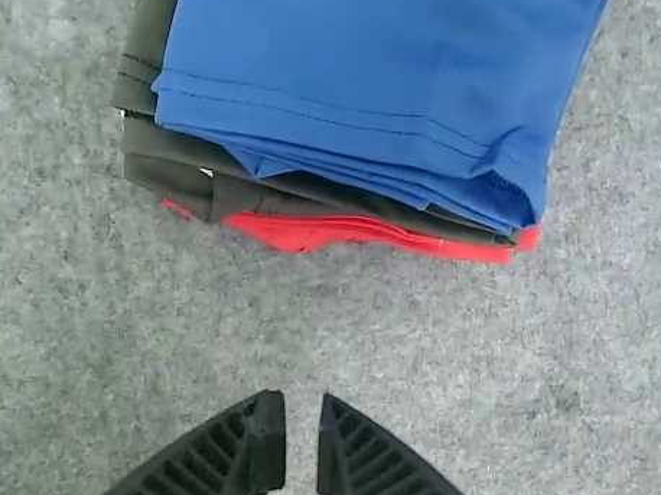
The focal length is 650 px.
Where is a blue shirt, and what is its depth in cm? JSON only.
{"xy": [384, 45], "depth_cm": 22.2}
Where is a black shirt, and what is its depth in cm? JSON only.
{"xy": [160, 139], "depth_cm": 22.6}
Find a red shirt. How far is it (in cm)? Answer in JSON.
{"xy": [355, 231], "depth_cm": 25.7}
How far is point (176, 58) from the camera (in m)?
0.210
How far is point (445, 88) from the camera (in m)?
0.221
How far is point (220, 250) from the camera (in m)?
0.268
